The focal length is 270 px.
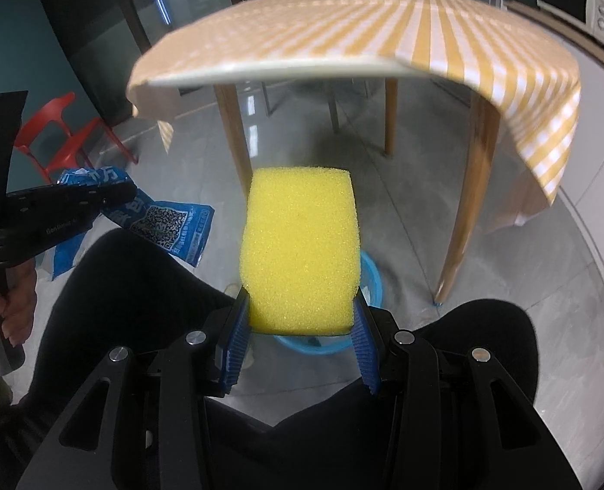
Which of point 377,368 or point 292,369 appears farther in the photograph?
point 292,369

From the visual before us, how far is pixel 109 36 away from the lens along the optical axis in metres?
1.195

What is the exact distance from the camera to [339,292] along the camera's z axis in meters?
0.115

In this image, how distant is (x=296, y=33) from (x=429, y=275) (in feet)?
2.489

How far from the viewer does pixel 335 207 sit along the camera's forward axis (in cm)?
13.4

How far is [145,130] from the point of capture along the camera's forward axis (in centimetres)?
159.2

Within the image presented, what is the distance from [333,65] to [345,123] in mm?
1156

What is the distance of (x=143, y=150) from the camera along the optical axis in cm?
143.9

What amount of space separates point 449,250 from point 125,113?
8.649 ft

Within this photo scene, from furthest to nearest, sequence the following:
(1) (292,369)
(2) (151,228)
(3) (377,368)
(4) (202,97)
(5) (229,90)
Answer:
1. (4) (202,97)
2. (1) (292,369)
3. (5) (229,90)
4. (2) (151,228)
5. (3) (377,368)

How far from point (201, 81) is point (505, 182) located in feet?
3.731

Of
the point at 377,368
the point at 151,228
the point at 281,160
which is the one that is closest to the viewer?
the point at 377,368

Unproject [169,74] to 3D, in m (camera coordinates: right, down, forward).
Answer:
(-0.127, -0.160, 0.191)

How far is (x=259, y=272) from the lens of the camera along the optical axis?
0.390 feet

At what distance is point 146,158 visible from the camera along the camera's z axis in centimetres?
137.2

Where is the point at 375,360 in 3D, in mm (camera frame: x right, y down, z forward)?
(22, 35, 73)

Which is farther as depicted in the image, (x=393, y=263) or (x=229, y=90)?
(x=393, y=263)

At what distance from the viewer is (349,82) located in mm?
1378

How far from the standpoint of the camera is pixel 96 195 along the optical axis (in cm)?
20.1

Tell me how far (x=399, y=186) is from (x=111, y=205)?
925 millimetres

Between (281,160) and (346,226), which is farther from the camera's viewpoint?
(281,160)

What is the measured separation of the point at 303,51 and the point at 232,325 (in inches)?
6.81

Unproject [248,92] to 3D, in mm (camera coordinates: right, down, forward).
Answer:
(-352, -1005, 1529)
